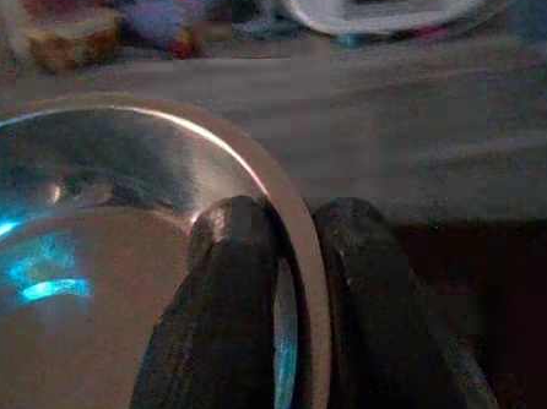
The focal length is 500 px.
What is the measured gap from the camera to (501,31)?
1.932 feet

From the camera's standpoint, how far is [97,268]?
0.470ft

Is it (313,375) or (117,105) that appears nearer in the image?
(313,375)

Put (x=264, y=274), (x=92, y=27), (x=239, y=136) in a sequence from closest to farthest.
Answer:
(x=264, y=274) < (x=239, y=136) < (x=92, y=27)

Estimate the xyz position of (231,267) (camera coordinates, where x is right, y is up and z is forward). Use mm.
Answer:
(-6, -9, 71)

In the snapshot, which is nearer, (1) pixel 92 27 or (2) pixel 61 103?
(2) pixel 61 103

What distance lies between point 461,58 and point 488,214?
29.9cm

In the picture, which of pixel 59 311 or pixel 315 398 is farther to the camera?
pixel 59 311

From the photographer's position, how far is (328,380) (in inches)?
2.87

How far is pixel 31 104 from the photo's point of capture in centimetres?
14.9

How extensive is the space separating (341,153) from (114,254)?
23.7 cm

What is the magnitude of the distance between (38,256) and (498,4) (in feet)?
1.94

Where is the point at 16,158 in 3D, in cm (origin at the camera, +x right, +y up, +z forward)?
(-8.1, 1.4, 15.2)

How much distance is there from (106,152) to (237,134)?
48 mm

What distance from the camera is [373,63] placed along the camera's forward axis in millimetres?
548

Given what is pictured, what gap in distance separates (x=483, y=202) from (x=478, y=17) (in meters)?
0.38

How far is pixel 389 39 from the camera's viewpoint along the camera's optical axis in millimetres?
590

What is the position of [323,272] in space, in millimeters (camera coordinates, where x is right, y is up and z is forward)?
(8, -11, 83)

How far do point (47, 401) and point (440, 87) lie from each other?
420mm

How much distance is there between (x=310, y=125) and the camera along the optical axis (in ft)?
1.34

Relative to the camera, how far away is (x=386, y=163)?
1.096ft

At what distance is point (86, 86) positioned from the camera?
602 millimetres

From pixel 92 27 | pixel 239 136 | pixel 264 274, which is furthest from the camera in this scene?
pixel 92 27
